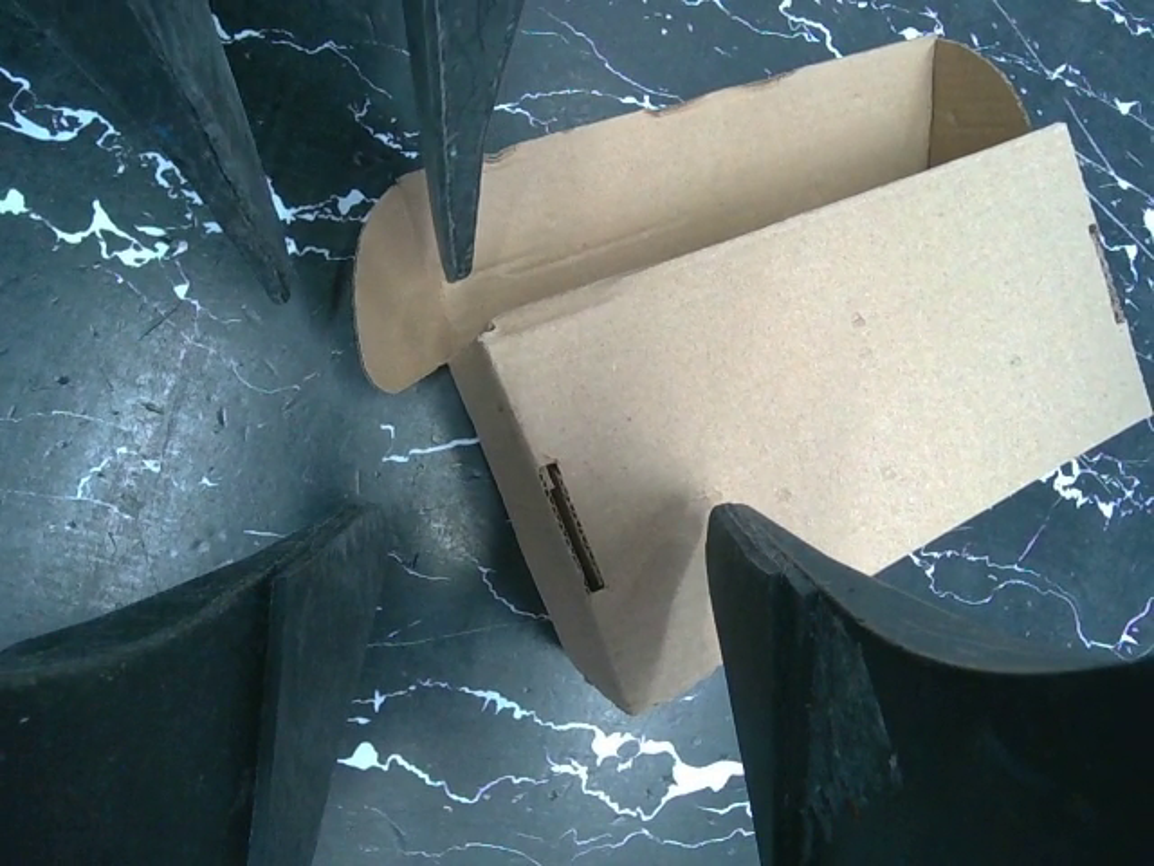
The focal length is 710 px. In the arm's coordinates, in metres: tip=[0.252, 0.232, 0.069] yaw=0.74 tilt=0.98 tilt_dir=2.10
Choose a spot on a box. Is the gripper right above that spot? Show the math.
Box: pixel (848, 345)
Going straight down, the gripper lands at: (525, 517)
Offset right in the image ~ 0.077 m
Offset up in the image ~ 0.042 m
Image right, in the arm's axes = (cos(yaw), sin(yaw)) = (cos(0.74), sin(0.74)) = (0.738, 0.674)
Image up, in the arm's axes = (-sin(yaw), cos(yaw)) = (-0.674, 0.738)
Move = offset right * image right + offset up * image up = 0.077 * (0.738, 0.674) + 0.042 * (-0.674, 0.738) = (0.029, 0.083) m
Goal = tip + move = (0.252, 0.232) + (0.029, 0.083) = (0.281, 0.315) m
Length of the move = sqrt(0.029**2 + 0.083**2) = 0.088 m
Lined up (within 0.02 m)? 0.088 >= 0.02, so no
